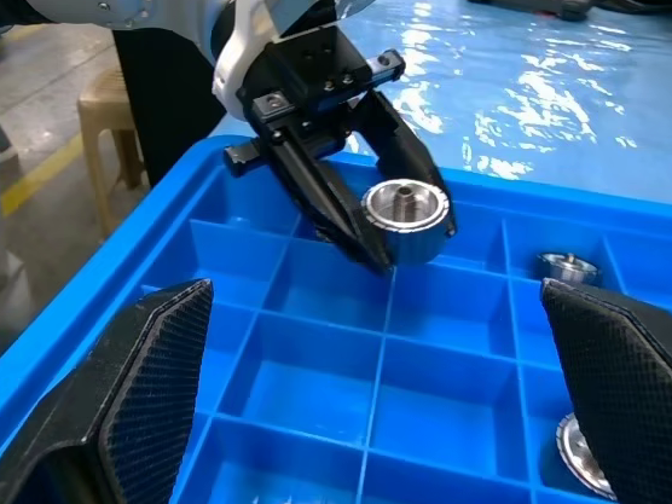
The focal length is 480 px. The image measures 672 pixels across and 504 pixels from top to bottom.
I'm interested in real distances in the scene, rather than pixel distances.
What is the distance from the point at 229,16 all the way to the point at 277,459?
0.649ft

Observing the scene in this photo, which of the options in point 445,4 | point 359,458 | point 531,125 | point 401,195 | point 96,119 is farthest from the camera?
point 96,119

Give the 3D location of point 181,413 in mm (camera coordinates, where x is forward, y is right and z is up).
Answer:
(82, -27, -29)

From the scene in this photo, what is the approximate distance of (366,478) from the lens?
16.5 centimetres

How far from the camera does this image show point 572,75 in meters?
0.52

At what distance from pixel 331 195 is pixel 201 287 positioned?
107 millimetres

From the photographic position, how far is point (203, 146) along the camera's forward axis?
0.25 metres

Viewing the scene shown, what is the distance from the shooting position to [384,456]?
154mm

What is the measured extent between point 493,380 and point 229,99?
0.17 meters

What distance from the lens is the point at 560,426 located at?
178 mm

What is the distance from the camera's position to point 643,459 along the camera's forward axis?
7.1 centimetres

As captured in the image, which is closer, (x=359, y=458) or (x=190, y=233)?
(x=359, y=458)

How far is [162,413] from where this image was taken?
0.07 m

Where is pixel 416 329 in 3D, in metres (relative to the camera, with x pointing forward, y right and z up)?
(0.227, 0.038, -0.037)

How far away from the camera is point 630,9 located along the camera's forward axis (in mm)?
747

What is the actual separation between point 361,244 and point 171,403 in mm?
122

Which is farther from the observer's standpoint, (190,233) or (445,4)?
(445,4)
